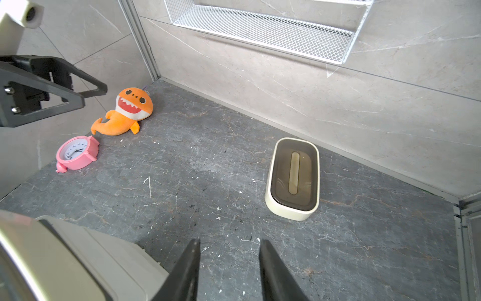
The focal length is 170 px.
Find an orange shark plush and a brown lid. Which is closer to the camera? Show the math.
Orange shark plush: at (124, 112), depth ≈ 59.2 cm
Brown lid: at (292, 178), depth ≈ 42.9 cm
Depths: 42.9 < 59.2
Answer: brown lid
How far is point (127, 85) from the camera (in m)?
0.765
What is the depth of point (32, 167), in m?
0.598
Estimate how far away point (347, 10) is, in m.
0.337
